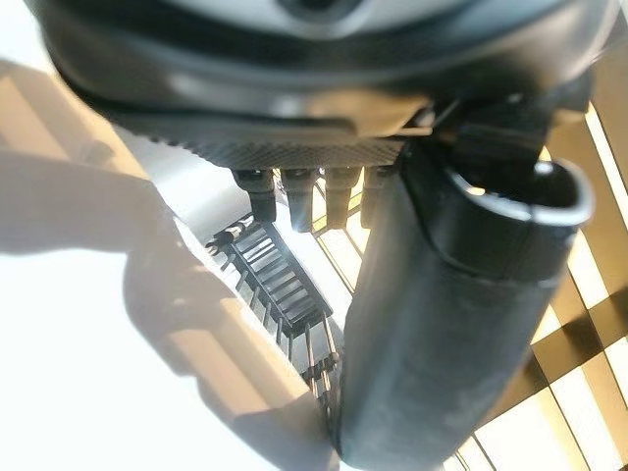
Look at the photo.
Q1. In this picture, how far from the camera is the surface at (428, 96)? Measure in cm. Digits only.
A1. 4.9

Q2. What depth does the camera see the surface at (481, 18) at? Measure in cm. Digits only.
A2. 4.1

Q3. Tell me the distance from the viewpoint to the surface at (51, 258). Measure in cm. Digits only.
A3. 7.1

